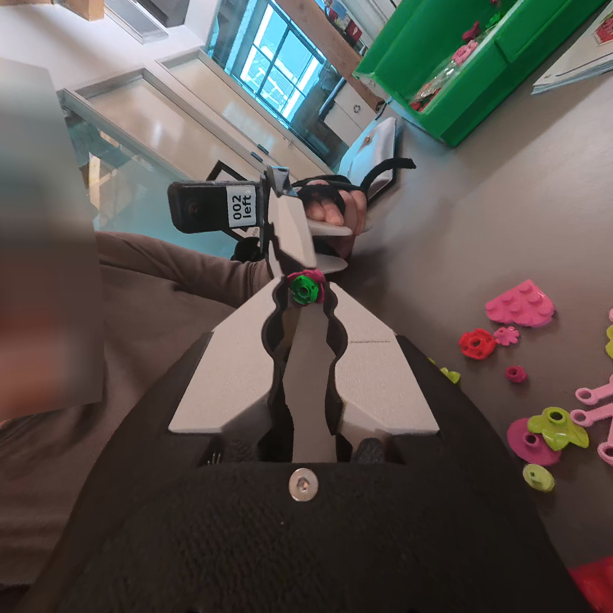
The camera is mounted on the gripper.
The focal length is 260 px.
1. Let me know the depth of the green bin located at column 464, row 76.
200 millimetres
2. Checking: how far is the spot at column 244, row 56 from my camera right now?
4048 millimetres
3. How far from the camera would you say the grey table located at column 464, row 232 is?
182 millimetres
4. How far back from the lens is the lime leaf located at column 557, row 427?
91 millimetres
5. From where this photo was taken, how far away is the pink heart plate located at column 519, row 306?
123 millimetres
6. So is the spot at column 342, row 123 further from the camera than 2400 millimetres, would you say? True or false?
true
